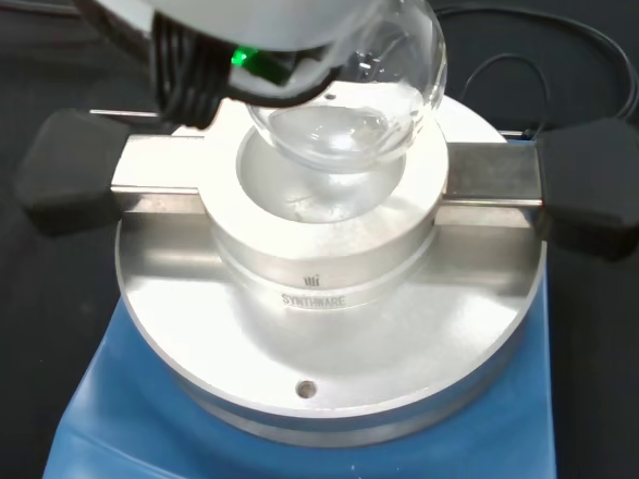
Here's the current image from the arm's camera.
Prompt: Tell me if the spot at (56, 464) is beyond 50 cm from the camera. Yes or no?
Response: No

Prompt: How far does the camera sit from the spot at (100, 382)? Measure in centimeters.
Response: 23.1

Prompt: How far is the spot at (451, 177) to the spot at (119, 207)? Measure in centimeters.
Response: 10.7

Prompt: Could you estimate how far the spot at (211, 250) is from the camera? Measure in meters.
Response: 0.221

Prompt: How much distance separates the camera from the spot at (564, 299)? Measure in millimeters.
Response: 308

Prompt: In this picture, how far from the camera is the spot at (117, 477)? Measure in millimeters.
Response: 209

